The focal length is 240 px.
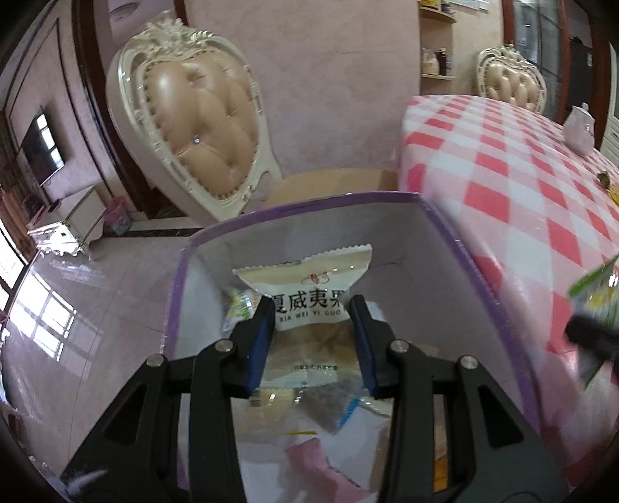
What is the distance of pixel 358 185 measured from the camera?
66.4 centimetres

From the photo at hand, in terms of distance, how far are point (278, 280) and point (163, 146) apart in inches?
14.03

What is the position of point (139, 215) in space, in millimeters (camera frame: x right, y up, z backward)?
(-1362, 217, -1513)

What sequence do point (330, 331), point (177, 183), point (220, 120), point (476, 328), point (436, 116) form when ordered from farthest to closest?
point (220, 120)
point (436, 116)
point (177, 183)
point (476, 328)
point (330, 331)

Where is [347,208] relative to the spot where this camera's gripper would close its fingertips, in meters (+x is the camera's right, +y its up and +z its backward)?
(0.034, 0.068, -0.097)

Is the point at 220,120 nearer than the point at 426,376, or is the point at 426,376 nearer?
the point at 426,376

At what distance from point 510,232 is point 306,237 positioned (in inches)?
8.12

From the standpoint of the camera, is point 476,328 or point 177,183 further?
point 177,183

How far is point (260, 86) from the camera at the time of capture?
0.88 meters

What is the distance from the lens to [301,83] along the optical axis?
2.859 feet

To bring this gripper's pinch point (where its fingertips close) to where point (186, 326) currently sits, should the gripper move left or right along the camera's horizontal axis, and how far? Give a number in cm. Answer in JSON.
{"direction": "left", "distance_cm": 10.5}

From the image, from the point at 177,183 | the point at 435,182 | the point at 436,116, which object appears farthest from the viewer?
the point at 436,116

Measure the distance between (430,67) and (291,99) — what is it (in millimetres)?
688

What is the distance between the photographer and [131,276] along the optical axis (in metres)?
1.16

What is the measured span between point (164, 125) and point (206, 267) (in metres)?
0.28

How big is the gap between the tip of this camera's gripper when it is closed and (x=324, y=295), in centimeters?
3.0

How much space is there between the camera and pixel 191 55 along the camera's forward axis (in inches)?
14.76

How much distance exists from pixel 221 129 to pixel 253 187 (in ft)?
0.81

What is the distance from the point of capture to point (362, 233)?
251mm

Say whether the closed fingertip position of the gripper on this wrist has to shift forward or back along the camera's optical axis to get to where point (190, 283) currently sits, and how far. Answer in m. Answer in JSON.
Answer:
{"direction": "forward", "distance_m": 0.064}

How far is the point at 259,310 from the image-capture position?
0.10m

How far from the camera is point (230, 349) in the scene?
7.3 centimetres

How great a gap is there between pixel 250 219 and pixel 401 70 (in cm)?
100.9

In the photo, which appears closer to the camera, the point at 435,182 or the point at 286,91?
the point at 435,182

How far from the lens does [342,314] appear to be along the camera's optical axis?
9.9cm

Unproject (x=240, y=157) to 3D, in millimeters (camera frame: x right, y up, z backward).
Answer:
(-177, 213, -547)

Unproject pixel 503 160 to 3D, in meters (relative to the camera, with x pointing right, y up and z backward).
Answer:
(0.293, 0.127, -0.259)
